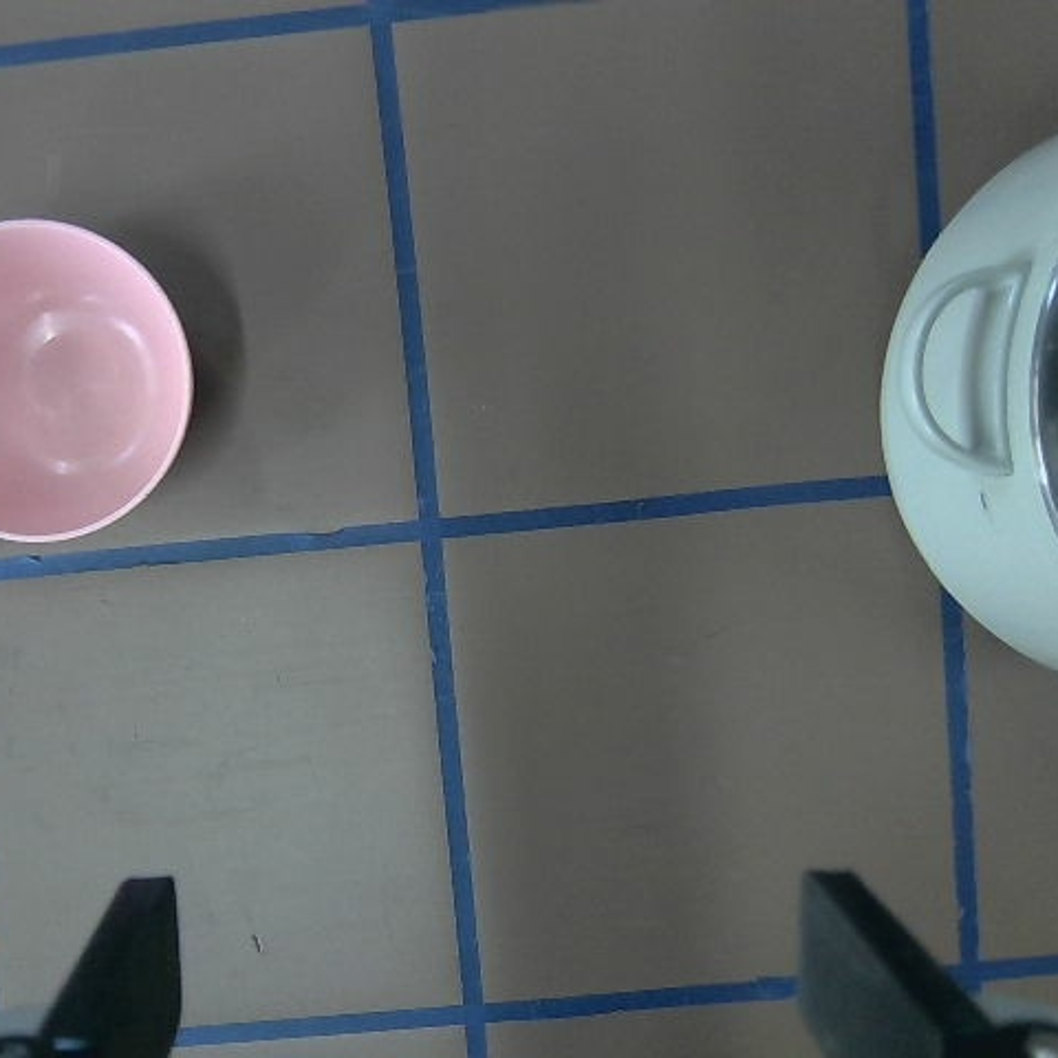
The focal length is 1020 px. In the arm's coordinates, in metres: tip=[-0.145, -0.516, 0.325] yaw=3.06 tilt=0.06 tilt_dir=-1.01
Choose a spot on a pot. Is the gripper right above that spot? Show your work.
Pot: at (992, 380)
Spot straight below the gripper: (454, 613)
Offset right in the picture ~ 0.195 m
Offset up in the picture ~ 0.100 m
Picture right, in the arm's axes = (cos(yaw), sin(yaw)) = (cos(3.06), sin(3.06)) = (-0.997, 0.082)
Picture up, in the arm's axes = (-sin(yaw), cos(yaw)) = (-0.082, -0.997)
Move = offset right * picture right + offset up * picture up = 0.195 * (-0.997, 0.082) + 0.100 * (-0.082, -0.997) = (-0.203, -0.084) m
Goal = tip + move = (-0.145, -0.516) + (-0.203, -0.084) = (-0.348, -0.600) m
Distance to move = sqrt((-0.203)**2 + (-0.084)**2) = 0.220 m
Lined up (within 0.02 m)? 0.220 >= 0.02, so no
